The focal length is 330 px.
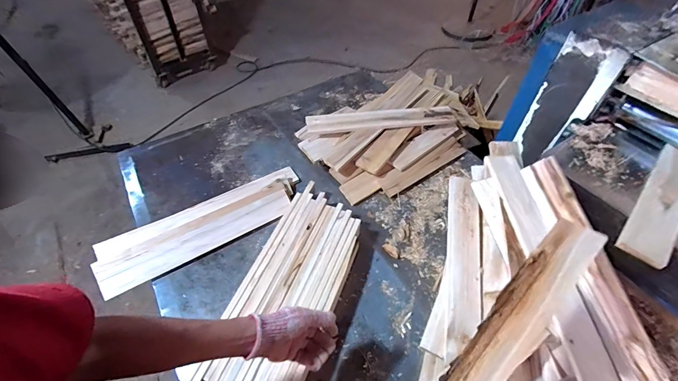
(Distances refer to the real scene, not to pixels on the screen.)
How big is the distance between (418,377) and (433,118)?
74.6 cm

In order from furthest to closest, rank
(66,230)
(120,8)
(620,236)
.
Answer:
(120,8), (66,230), (620,236)

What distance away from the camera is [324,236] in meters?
0.807

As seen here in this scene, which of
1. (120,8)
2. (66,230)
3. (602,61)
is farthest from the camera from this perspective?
(120,8)

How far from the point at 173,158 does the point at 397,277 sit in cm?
80.1

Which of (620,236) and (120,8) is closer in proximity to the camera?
(620,236)

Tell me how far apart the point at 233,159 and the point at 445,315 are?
2.534 feet

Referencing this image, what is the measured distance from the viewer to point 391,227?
90.3 centimetres

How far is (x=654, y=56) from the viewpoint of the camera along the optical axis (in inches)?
24.72

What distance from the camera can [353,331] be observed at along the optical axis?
72.6 cm

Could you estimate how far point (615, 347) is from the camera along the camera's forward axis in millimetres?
613

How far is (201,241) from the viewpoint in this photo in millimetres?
846

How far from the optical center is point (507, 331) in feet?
1.464

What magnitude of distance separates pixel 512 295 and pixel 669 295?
0.343 meters

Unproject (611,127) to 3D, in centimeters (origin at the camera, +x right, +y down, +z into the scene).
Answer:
(62.8, -14.5, 76.2)

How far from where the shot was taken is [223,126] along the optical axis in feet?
3.877

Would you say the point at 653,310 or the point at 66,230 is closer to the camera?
the point at 653,310

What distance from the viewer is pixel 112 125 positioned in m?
2.270

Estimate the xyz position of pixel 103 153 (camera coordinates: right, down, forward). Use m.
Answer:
(-1.449, -0.226, 2.034)

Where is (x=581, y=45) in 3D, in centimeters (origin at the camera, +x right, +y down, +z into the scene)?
(50.8, -30.3, 69.3)

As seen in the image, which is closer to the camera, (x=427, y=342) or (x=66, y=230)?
(x=427, y=342)

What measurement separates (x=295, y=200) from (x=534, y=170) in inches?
22.32

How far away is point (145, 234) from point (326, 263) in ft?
1.529
